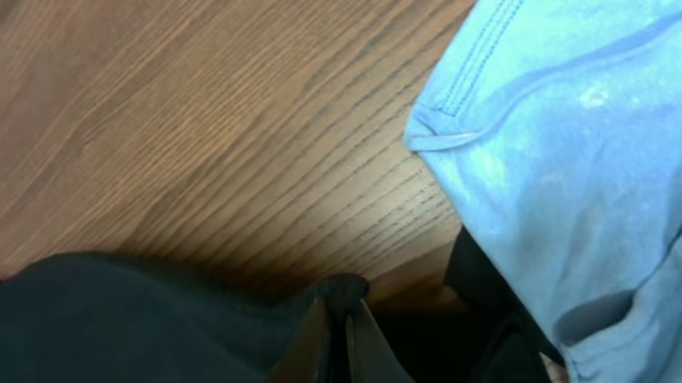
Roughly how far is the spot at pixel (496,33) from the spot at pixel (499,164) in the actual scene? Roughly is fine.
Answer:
0.06m
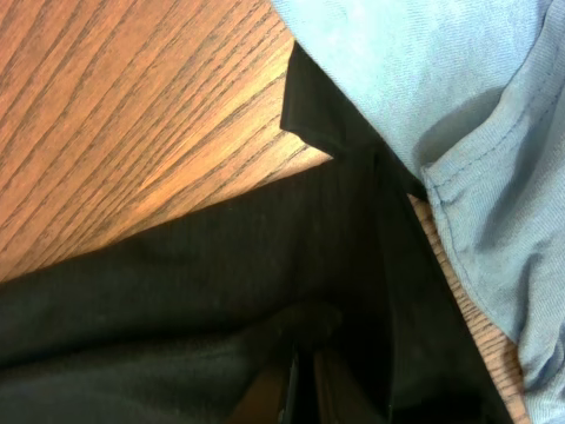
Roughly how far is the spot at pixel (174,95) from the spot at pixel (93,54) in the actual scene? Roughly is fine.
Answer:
0.04m
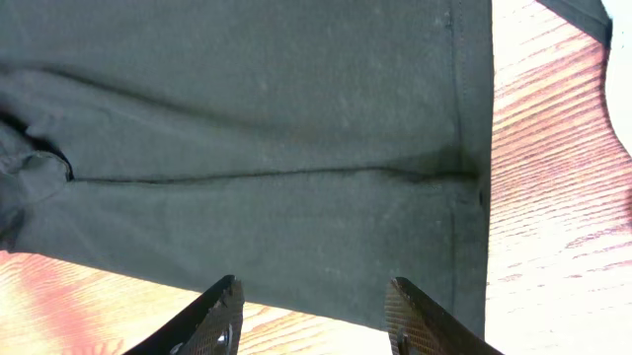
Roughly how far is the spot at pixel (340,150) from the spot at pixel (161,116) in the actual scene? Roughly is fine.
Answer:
0.16m
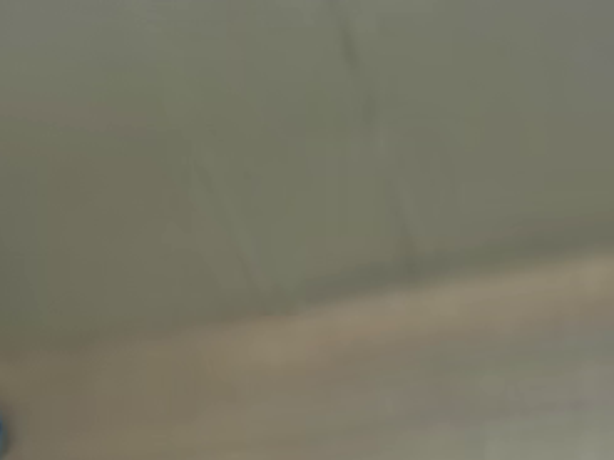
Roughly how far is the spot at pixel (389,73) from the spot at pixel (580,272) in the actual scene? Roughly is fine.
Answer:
0.22m
